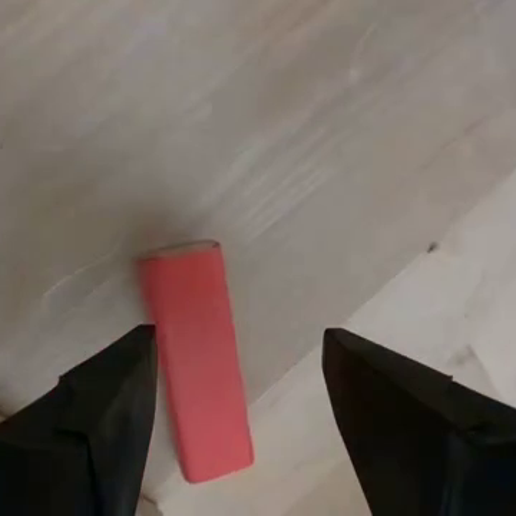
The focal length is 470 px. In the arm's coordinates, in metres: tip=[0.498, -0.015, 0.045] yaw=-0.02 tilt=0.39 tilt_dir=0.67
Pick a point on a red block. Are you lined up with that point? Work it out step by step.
Red block: pixel (192, 357)
Spot straight below the gripper: (196, 312)
Gap right in the image ≈ -0.001 m
Gap up in the image ≈ -0.015 m
Image right, in the arm's axes = (cos(yaw), sin(yaw)) = (cos(-0.02), sin(-0.02)) = (1.000, -0.020)
Image up, in the arm's axes = (-sin(yaw), cos(yaw)) = (0.020, 1.000)
Move = gap right × image right + gap up × image up = -0.001 × (1.000, -0.020) + (-0.015) × (0.020, 1.000) = (-0.001, -0.015) m
New position = tip + move = (0.498, -0.015) + (-0.001, -0.015) = (0.497, -0.030) m
Length of the move = √((-0.001)² + (-0.015)²) = 0.015 m
Lined up (within 0.02 m)? 0.015 < 0.02, so yes
